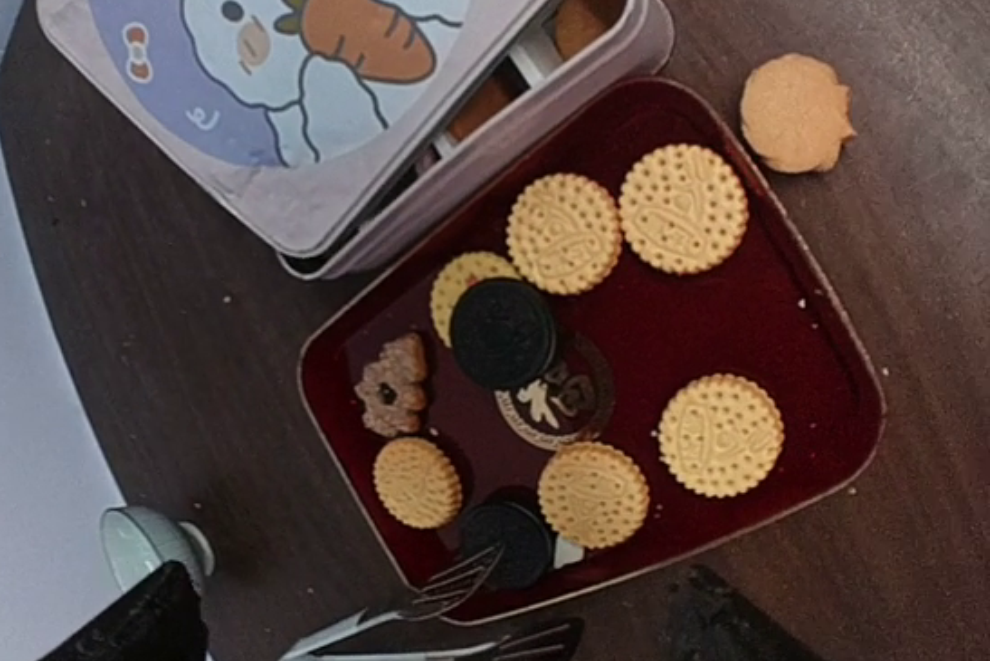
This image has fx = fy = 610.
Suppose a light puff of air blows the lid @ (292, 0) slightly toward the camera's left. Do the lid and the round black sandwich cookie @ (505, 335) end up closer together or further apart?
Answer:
further apart
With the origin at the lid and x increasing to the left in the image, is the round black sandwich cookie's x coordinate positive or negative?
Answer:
negative
